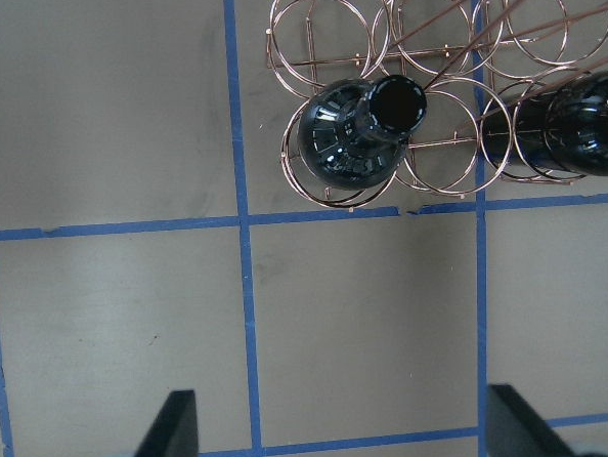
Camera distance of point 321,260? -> 47.0 centimeters
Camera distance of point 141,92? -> 43.8 centimeters
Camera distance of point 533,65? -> 46.4 centimeters
